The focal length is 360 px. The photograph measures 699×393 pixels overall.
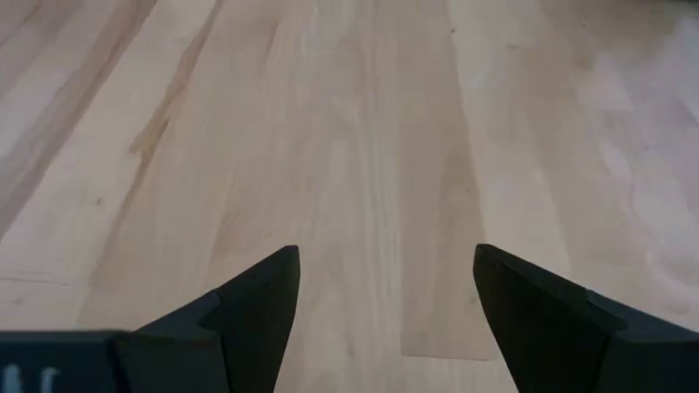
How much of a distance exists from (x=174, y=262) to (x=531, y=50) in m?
0.304

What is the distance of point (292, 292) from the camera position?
3.78 inches

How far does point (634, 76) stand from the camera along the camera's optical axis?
28.9 cm

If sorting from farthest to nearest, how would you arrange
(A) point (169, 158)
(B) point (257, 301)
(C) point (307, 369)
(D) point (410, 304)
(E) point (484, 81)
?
(E) point (484, 81) → (A) point (169, 158) → (D) point (410, 304) → (C) point (307, 369) → (B) point (257, 301)

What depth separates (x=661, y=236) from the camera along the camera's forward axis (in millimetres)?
205

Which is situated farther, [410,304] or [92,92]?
[92,92]

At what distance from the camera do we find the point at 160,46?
23.6cm

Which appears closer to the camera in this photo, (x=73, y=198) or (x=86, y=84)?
(x=73, y=198)

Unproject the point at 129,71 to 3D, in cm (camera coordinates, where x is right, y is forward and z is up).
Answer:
(-13.9, 22.1, 8.0)

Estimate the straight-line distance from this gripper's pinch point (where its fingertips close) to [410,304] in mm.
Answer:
66

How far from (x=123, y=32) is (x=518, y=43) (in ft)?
0.987

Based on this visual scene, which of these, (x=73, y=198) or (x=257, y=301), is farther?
(x=73, y=198)

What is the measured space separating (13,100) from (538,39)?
0.374 meters

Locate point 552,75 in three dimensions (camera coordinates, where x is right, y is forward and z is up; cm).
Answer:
(15.8, 27.5, 9.7)

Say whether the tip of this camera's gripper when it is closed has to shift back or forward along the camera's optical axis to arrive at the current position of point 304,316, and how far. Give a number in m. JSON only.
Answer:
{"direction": "forward", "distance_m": 0.047}

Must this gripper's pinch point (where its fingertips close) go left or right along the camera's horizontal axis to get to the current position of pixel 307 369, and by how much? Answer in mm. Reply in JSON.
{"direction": "left", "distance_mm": 28}

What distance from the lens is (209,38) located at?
24.7 centimetres

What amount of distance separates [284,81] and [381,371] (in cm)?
18.2

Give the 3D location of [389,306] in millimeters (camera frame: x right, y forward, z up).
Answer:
(18, 163, -49)

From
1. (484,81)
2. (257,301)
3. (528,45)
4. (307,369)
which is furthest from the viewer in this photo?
(528,45)

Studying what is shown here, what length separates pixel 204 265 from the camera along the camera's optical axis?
16.2 cm

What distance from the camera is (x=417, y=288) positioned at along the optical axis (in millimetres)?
170

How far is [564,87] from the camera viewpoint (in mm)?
269

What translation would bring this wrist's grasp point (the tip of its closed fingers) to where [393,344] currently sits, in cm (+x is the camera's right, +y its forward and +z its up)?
(0.8, 4.6, -4.5)

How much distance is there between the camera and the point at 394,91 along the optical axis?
24.2 cm

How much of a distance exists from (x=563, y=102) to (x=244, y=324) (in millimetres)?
279

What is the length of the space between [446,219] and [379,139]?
0.064 meters
